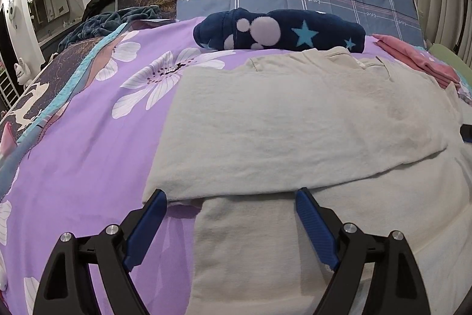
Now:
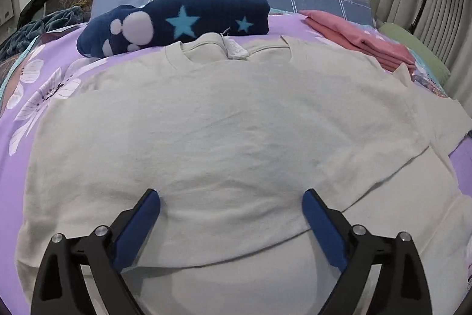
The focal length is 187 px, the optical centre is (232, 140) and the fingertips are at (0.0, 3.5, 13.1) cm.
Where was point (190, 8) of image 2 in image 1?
[310, 23]
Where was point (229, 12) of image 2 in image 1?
[340, 32]
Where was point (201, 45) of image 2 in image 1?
[339, 54]
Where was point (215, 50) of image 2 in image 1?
[351, 60]
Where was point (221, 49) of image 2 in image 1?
[354, 60]
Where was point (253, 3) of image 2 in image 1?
[354, 27]
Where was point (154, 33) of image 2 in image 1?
[280, 37]
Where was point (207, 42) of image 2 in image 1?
[343, 53]
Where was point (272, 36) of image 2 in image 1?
[370, 55]
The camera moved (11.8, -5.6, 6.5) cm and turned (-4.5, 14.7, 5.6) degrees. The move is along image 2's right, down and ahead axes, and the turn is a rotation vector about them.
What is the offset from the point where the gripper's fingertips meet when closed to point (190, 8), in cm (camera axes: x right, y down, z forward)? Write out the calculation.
Match in image 1: (310, 23)
Lens distortion: too large to triangulate
Depth ≈ 23.0 cm
Right of the camera ≈ -6.6 cm
Down from the camera ≈ -20.4 cm
From the fingertips = (right, down, depth) − fingertips = (-6.6, -20.4, 23.0) − (0.0, 3.5, 13.1) = (-6.6, -23.9, 9.9) cm
Between the fingers? no
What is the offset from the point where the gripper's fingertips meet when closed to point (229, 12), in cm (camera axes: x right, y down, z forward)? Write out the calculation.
Match in image 1: (340, 32)
Lens distortion: too large to triangulate
Depth ≈ 23.5 cm
Right of the camera ≈ -0.5 cm
Down from the camera ≈ -19.4 cm
From the fingertips = (right, down, depth) − fingertips = (-0.5, -19.4, 23.5) − (0.0, 3.5, 13.1) = (-0.5, -22.9, 10.4) cm
Between the fingers? no
